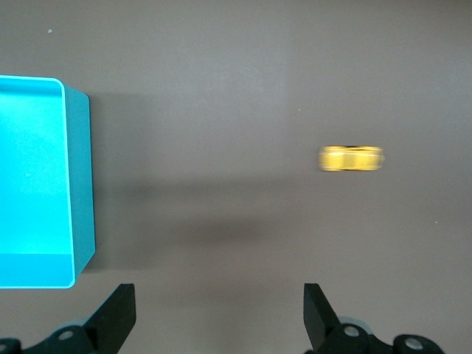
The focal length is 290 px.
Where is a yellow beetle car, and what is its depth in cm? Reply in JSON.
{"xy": [336, 158], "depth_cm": 54.3}
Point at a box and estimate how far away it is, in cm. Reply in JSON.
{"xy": [46, 198], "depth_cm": 52.9}
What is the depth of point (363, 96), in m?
0.531
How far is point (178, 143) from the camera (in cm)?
52.4
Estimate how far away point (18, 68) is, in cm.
48.1
